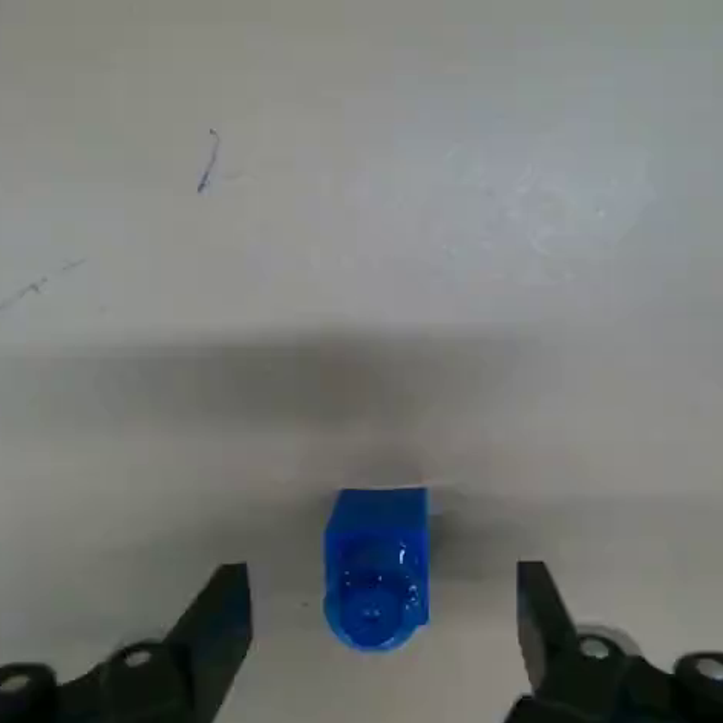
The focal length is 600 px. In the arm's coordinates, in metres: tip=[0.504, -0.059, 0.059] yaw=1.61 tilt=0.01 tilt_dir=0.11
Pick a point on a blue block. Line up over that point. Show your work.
Blue block: at (376, 604)
Where the gripper would land: (387, 577)
Offset right in the picture ~ -0.003 m
Offset up in the picture ~ -0.005 m
Picture right, in the arm's axes = (cos(yaw), sin(yaw)) = (cos(1.61), sin(1.61)) = (-0.039, 0.999)
Picture up, in the arm's axes = (-sin(yaw), cos(yaw)) = (-0.999, -0.039)
Move = offset right * picture right + offset up * picture up = -0.003 * (-0.039, 0.999) + (-0.005) * (-0.999, -0.039) = (0.005, -0.003) m
Target = tip + move = (0.504, -0.059) + (0.005, -0.003) = (0.509, -0.062) m
Length of the move = sqrt(0.005**2 + (-0.003)**2) = 0.006 m
Lined up already (within 0.02 m)? 0.006 < 0.02, so yes
